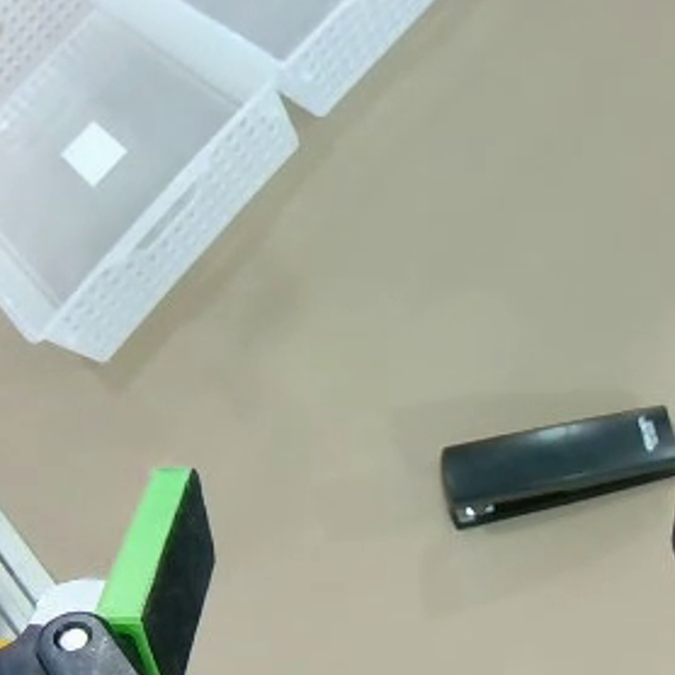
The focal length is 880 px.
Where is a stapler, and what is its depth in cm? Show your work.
Location: (566, 464)
Opposite edges: (442, 491), (673, 434)
Size in the image = sqrt((673 - 442)^2 + (491 - 434)^2) = 238 px
True size ≈ 11.4 cm
Depth = focal length * true size / size in the image = 880 * 11.4 / 238 = 42.2 cm
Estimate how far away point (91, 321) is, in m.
0.493
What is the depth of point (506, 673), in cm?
40.0
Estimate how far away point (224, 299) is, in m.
0.534
